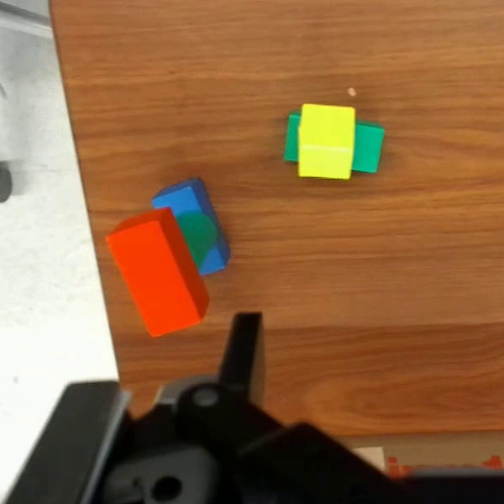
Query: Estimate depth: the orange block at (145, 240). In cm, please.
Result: 30.5 cm
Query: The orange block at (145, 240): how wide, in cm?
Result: 3.5 cm
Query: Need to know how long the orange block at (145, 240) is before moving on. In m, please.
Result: 0.062 m
